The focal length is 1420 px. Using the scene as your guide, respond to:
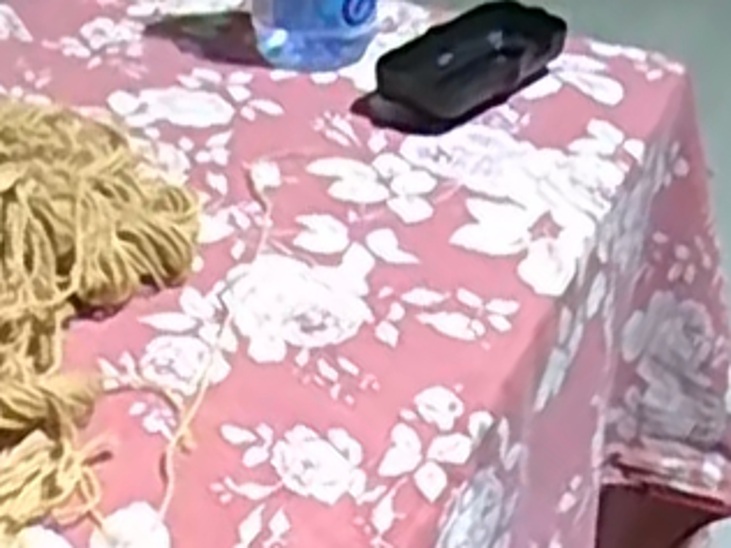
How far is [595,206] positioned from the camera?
64.1 centimetres

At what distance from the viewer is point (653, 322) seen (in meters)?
0.811

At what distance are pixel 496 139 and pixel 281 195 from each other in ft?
0.378

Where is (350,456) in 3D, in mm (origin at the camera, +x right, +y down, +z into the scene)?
(-5, 64, 498)

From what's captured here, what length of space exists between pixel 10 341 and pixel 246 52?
11.08 inches

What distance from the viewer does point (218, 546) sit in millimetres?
460

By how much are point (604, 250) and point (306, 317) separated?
0.157 m

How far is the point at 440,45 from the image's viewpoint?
0.732m

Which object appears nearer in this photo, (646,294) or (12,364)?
(12,364)

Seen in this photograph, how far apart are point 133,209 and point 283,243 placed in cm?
7.0

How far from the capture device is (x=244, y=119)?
69.6 cm

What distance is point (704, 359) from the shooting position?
0.821m

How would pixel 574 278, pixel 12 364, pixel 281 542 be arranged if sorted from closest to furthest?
1. pixel 281 542
2. pixel 12 364
3. pixel 574 278

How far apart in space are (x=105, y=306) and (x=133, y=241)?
0.093ft

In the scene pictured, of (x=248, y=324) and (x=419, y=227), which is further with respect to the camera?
(x=419, y=227)

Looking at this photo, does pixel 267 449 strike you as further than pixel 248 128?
No

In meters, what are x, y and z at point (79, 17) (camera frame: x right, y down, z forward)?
(-0.157, -0.141, 0.785)

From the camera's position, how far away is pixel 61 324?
1.787 feet

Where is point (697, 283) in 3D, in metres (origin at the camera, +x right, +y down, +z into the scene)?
(0.187, 0.005, 0.797)

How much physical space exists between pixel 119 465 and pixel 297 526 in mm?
68

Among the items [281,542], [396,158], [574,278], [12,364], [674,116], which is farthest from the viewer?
[674,116]

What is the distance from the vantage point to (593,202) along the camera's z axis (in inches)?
25.25

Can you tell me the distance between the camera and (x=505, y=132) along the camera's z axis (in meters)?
0.689
